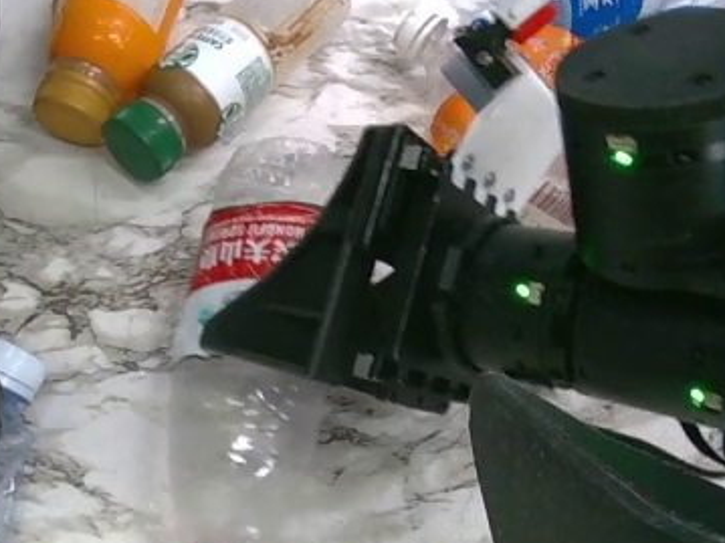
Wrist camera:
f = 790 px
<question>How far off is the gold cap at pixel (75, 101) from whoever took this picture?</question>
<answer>398 mm</answer>
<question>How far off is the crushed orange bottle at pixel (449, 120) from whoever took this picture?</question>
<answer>437 mm</answer>
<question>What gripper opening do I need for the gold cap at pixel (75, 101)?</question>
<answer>38 mm</answer>
